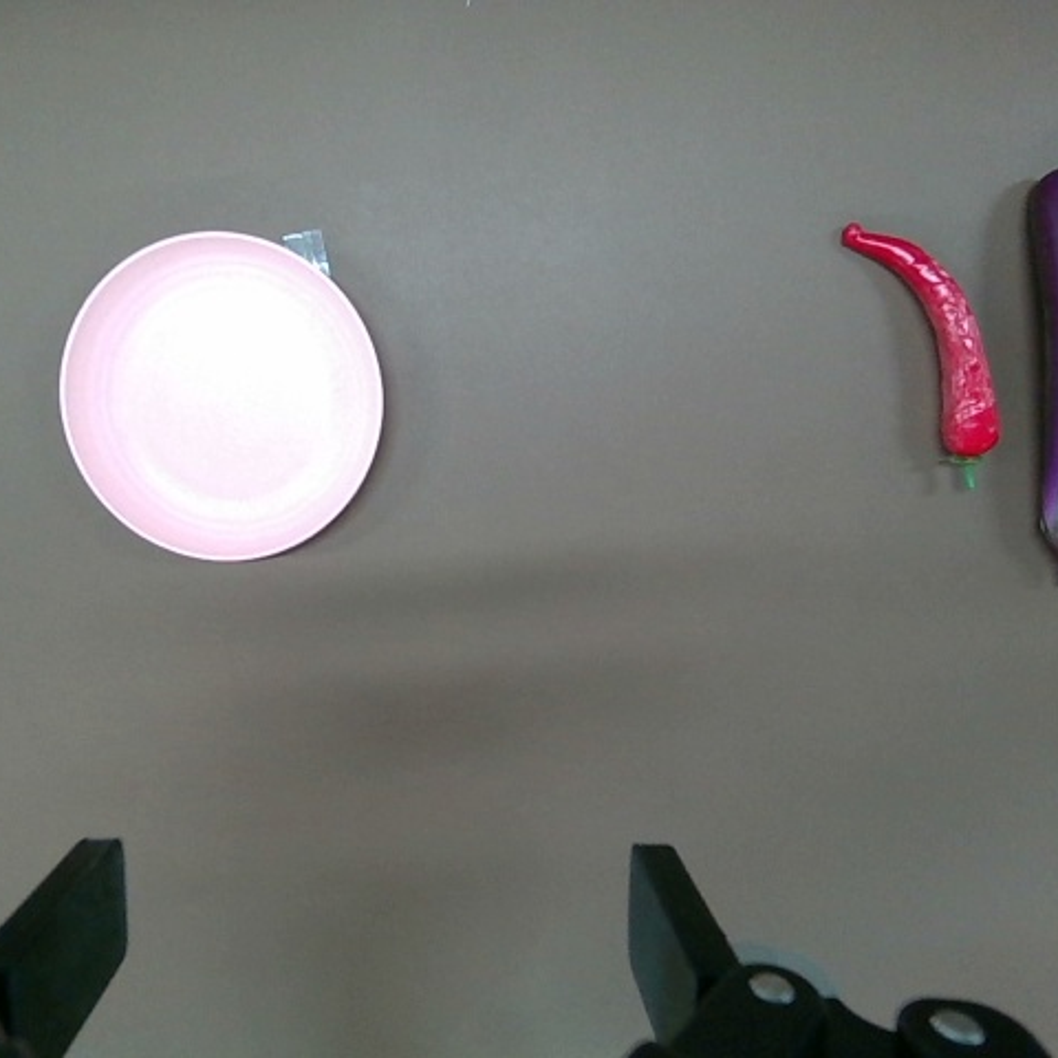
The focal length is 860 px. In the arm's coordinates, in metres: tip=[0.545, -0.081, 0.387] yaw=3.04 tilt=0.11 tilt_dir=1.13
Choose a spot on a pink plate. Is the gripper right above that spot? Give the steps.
Pink plate: at (223, 395)
Going straight down, the gripper lands at: (440, 519)
Offset right in the image ≈ -0.134 m
Offset up in the image ≈ 0.081 m
Image right, in the arm's axes = (cos(yaw), sin(yaw)) = (cos(3.04), sin(3.04)) = (-0.995, 0.101)
Image up, in the arm's axes = (-sin(yaw), cos(yaw)) = (-0.101, -0.995)
Move = offset right · image right + offset up · image up = -0.134 · (-0.995, 0.101) + 0.081 · (-0.101, -0.995) = (0.125, -0.094) m
Target = tip + move = (0.545, -0.081) + (0.125, -0.094) = (0.670, -0.175) m
Distance to move = √(0.125² + (-0.094)²) = 0.156 m
Lined up (within 0.02 m)? 0.156 ≥ 0.02, so no
